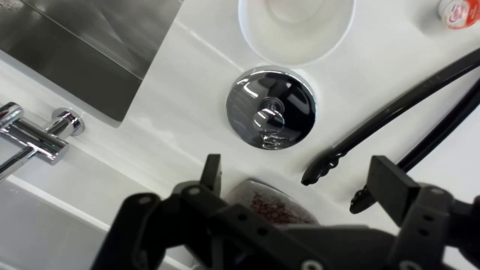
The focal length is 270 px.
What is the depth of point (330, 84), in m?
0.365
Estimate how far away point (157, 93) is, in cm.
41.9
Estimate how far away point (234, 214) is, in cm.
9.2
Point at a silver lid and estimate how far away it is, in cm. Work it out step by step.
Pixel: (270, 100)
Edges: (226, 107), (315, 107)
Apparent size = 315 - 226 = 89 px
Real size: about 12.5 cm
Depth = focal length * real size / apparent size = 270 * 12.5 / 89 = 37.9 cm
